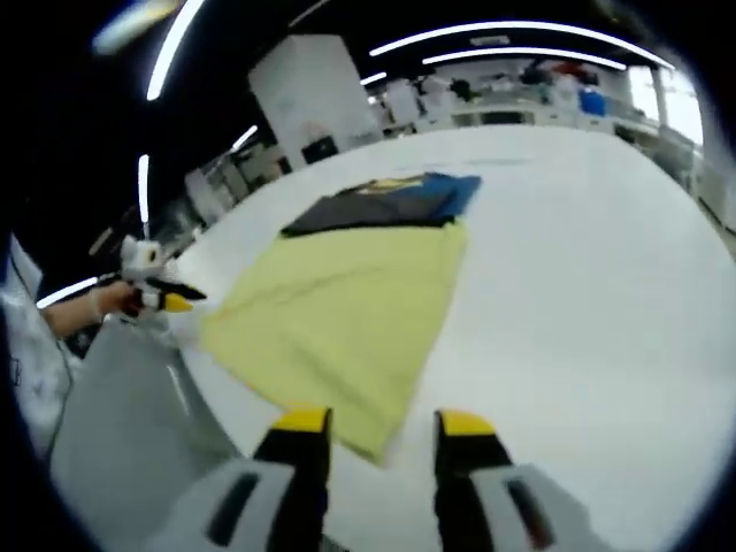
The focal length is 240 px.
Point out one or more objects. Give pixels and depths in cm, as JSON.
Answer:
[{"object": "yellow sheet", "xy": [339, 322], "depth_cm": 21.0}]

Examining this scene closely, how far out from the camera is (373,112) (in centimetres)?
209.6

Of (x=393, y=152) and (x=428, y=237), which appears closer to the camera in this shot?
(x=428, y=237)

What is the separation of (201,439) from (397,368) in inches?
8.27

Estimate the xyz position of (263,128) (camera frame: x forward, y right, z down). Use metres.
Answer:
(2.561, -1.677, -2.453)

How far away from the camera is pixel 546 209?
0.227 metres

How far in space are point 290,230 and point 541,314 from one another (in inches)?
16.49

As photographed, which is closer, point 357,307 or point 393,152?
point 357,307

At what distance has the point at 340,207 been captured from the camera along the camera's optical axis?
0.421 metres

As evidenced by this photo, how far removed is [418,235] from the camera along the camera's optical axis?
0.879ft

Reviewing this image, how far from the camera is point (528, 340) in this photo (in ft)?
0.446

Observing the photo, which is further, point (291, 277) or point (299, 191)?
point (299, 191)

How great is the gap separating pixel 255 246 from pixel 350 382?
0.449 metres

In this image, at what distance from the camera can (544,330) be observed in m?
0.136

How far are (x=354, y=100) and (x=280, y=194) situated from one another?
2.714 metres

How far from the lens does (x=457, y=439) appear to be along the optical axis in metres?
0.078

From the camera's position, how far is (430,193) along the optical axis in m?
0.334

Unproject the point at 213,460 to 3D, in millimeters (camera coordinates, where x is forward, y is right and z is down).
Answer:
(139, -148, 146)
